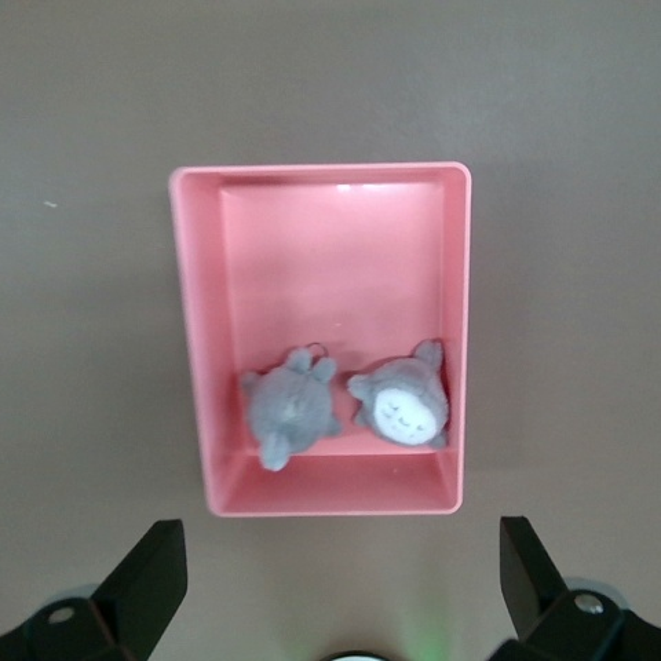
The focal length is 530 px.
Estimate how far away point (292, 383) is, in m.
0.52
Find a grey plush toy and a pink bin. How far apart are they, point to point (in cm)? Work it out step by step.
Grey plush toy: pixel (289, 416), depth ≈ 51.1 cm
Pink bin: pixel (344, 258), depth ≈ 53.8 cm
Offset in the image plane ≈ 16.4 cm
Depth offset = 53.8 - 51.1 = 2.7 cm
Distance = √(offset in the image plane² + depth offset²) = √(16.4² + 2.7²) = 16.6 cm
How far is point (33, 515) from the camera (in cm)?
62.0
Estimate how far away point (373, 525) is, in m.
0.62
